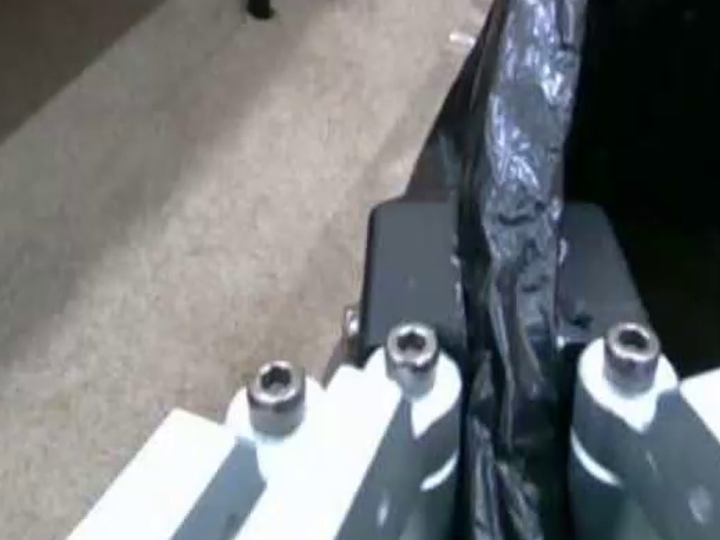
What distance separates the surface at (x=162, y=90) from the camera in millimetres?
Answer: about 648 millimetres
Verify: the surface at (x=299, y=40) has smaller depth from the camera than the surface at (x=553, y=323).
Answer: no
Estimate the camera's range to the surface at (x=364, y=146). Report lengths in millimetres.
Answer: about 627 millimetres
